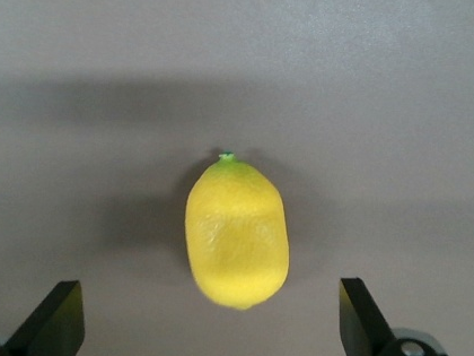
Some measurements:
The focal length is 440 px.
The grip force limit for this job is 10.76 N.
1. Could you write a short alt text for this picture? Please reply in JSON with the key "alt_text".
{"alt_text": "A yellow lemon with a greenish tip on a plain grey surface, with dark gripper fingers at the lower corners"}
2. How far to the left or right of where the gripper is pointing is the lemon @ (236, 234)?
0.4 in right
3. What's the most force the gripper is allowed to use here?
10.76 N
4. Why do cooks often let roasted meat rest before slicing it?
Resting helps the meat hold on to its juices when it's cut.
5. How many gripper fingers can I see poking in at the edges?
There are two gripper fingers in view.
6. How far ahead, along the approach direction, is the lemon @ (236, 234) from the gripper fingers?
2.8 in
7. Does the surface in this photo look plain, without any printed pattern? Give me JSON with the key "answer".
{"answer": "yes"}
